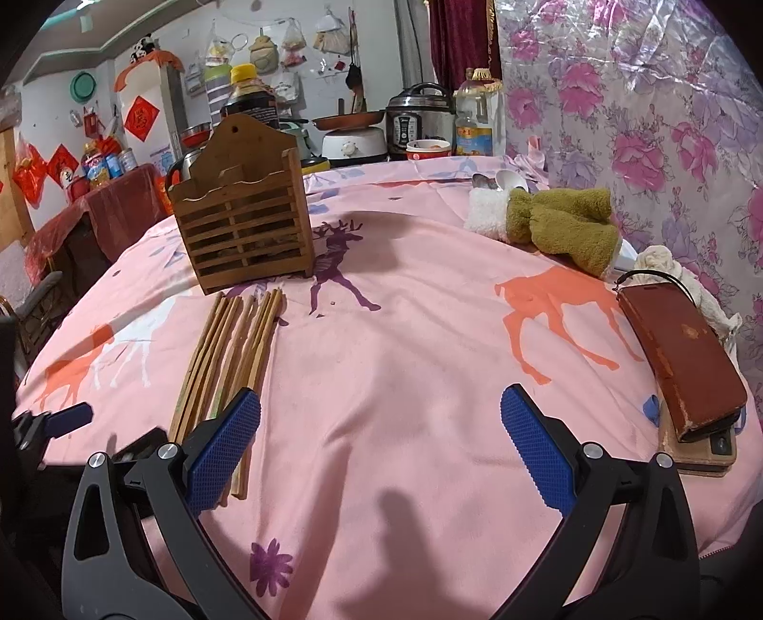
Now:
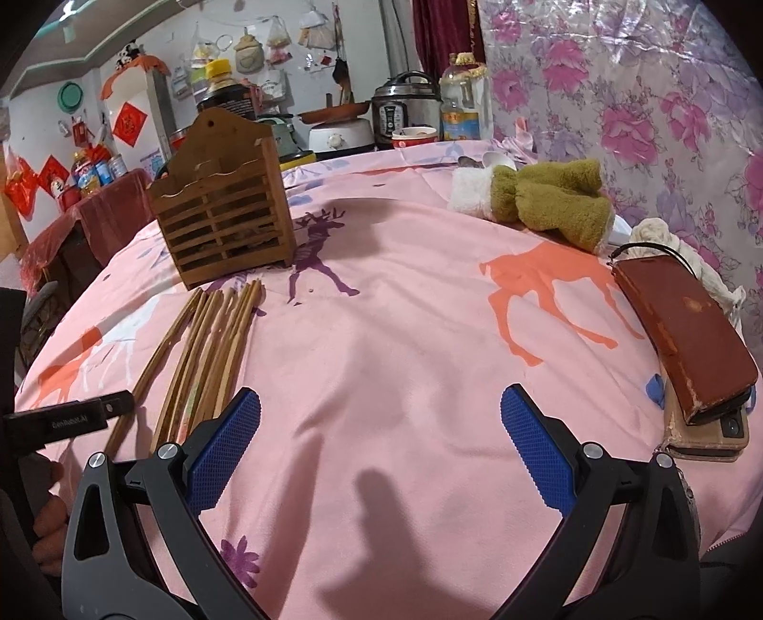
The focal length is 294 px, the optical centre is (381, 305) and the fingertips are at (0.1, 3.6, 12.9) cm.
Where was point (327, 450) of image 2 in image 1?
[356, 457]
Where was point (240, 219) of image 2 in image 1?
[262, 228]
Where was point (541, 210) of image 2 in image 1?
[554, 235]
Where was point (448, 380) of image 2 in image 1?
[466, 394]
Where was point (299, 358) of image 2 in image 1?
[325, 369]
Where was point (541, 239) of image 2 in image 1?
[551, 262]
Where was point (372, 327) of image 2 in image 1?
[396, 343]
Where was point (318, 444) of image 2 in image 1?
[347, 452]
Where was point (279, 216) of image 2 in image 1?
[302, 227]
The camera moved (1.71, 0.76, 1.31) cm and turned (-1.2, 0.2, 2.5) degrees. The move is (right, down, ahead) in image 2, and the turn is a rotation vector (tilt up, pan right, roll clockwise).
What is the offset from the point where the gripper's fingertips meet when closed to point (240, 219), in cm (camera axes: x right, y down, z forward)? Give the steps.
Same point in image 1: (262, 228)
Lens distortion: too large to triangulate
Depth ~ 27.2 cm
Right of the camera ~ -14.8 cm
Down from the camera ~ -9.0 cm
From the fingertips = (right, down, depth) - fingertips = (-14.8, -9.0, 27.2) - (0.1, 3.6, 12.9) = (-14.9, -12.6, 14.3) cm
Would closing now pinch that exact spot? no
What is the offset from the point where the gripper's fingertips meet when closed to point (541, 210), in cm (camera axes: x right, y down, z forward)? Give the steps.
Same point in image 1: (554, 235)
Lens distortion: too large to triangulate
Depth ~ 25.0 cm
Right of the camera ~ 15.9 cm
Down from the camera ~ -9.5 cm
From the fingertips = (right, down, depth) - fingertips = (15.9, -9.5, 25.0) - (0.1, 3.6, 12.9) = (15.8, -13.1, 12.1) cm
Would closing now pinch that exact spot? no
